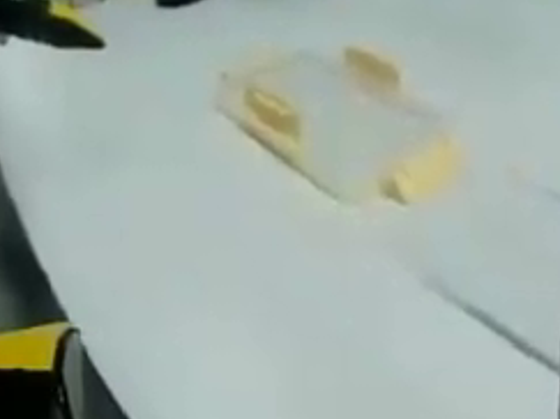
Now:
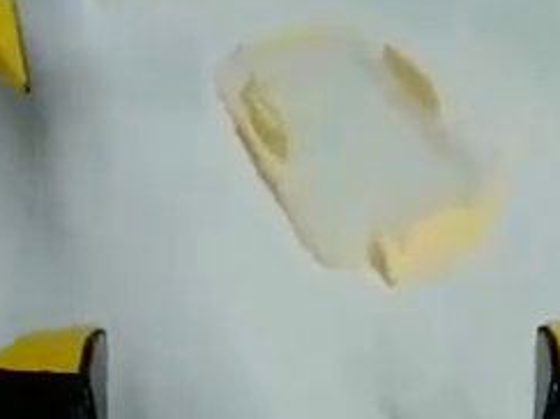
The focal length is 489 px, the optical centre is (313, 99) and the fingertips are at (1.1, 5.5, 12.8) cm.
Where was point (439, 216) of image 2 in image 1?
[429, 154]
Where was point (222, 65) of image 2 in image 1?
[216, 86]
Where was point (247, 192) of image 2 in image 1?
[265, 170]
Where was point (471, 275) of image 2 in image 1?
[465, 187]
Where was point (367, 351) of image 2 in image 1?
[399, 249]
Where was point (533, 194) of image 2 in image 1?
[494, 128]
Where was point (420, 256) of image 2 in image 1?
[423, 182]
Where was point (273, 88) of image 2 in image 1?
[272, 88]
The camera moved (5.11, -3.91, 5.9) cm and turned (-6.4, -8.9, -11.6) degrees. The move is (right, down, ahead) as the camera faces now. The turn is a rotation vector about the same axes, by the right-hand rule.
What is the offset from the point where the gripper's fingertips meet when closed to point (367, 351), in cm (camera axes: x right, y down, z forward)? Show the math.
In image 1: (399, 249)
Lens distortion: too large to triangulate
Estimated depth ≈ 18.4 cm
Right of the camera ≈ 2.2 cm
Down from the camera ≈ 10.5 cm
Offset = (right, down, depth) - fingertips = (2.2, 10.5, 18.4) - (1.1, 5.5, 12.8) = (1.1, 5.0, 5.6) cm
Between the fingers? no
